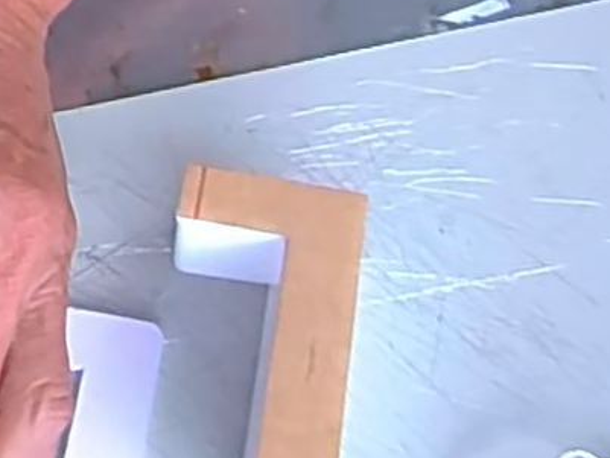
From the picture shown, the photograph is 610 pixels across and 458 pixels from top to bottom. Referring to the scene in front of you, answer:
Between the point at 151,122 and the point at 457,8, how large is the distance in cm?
10.6

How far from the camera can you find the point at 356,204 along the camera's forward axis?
278 mm

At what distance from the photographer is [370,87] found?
339 mm

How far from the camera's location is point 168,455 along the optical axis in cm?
29.4

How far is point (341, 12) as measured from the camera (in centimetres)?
35.0

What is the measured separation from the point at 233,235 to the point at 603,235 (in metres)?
0.116

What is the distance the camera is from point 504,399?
12.31 inches

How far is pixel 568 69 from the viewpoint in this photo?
35.1 cm

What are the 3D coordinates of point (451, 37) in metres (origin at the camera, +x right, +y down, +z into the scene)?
(0.045, -0.060, 0.350)

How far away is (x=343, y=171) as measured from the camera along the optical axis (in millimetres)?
330

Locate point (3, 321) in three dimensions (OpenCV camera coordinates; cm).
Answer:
(-7.2, 2.3, 25.3)

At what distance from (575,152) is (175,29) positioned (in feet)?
0.415

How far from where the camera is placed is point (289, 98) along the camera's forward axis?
335 mm

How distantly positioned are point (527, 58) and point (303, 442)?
15.5cm

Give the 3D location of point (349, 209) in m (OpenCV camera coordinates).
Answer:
(0.010, -0.005, 0.278)

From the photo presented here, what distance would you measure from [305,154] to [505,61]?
2.78 inches

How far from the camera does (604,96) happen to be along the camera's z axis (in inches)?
13.81
